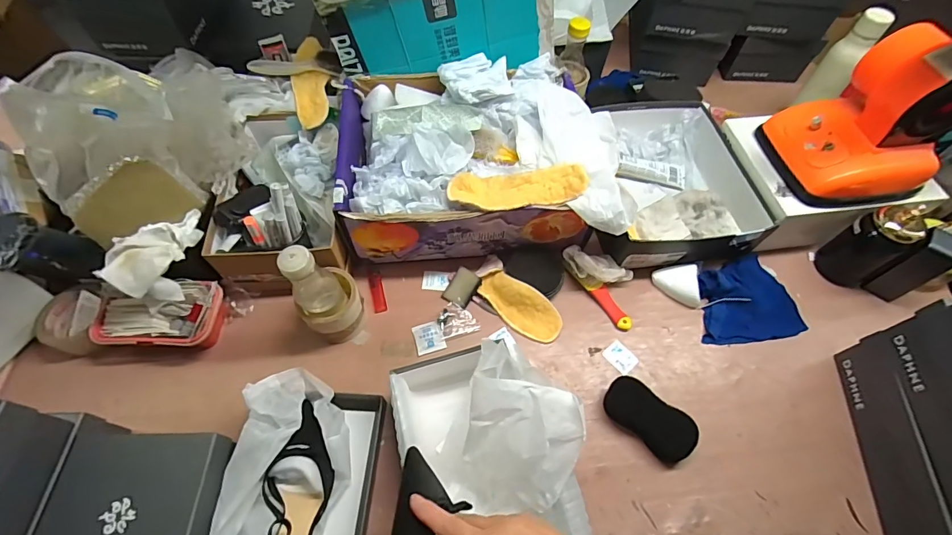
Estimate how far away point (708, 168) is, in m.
0.75
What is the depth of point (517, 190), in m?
0.63
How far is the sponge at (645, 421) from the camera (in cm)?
61.9
